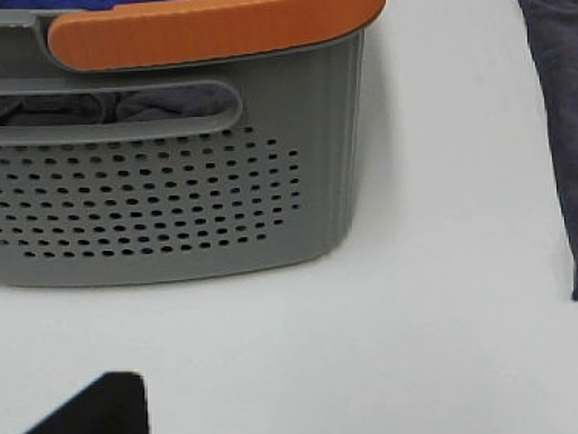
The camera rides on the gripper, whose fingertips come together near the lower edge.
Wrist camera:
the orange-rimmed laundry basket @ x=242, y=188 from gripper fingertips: 280 millimeters
